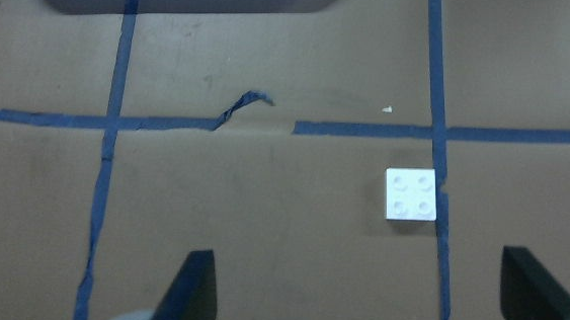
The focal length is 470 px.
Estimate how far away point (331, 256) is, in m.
0.314
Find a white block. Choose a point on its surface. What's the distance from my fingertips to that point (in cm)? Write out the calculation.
Where the fingertips would meet: at (355, 259), depth ≈ 16.0 cm
White block: at (410, 185), depth ≈ 30.4 cm
Forward = object depth − fingertip depth = 30.4 − 16.0 = 14.4 cm
Right of the fingertips ≈ 4.6 cm
Down from the fingertips ≈ 0.4 cm
Distance = √(forward² + right² + down²) = √(14.4² + 4.6² + 0.4²) = 15.1 cm
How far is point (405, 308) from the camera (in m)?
0.304
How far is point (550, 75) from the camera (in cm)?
34.2
